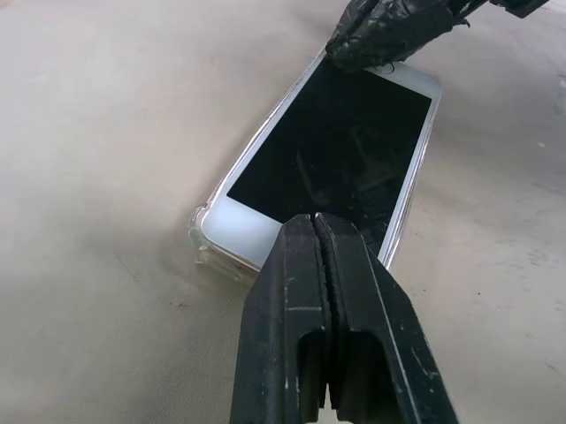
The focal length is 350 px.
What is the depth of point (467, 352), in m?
0.10
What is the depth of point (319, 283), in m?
0.07
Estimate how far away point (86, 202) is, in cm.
10.5
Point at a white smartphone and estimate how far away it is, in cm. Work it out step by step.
Location: (319, 171)
Edges: (247, 146), (410, 193)
Size in pixels = sqrt((410 - 247)^2 + (193 - 146)^2) = 170 px
Actual size: about 6.2 cm
Distance from the camera = focal length * actual size / size in pixels = 350 * 6.2 / 170 = 12.8 cm
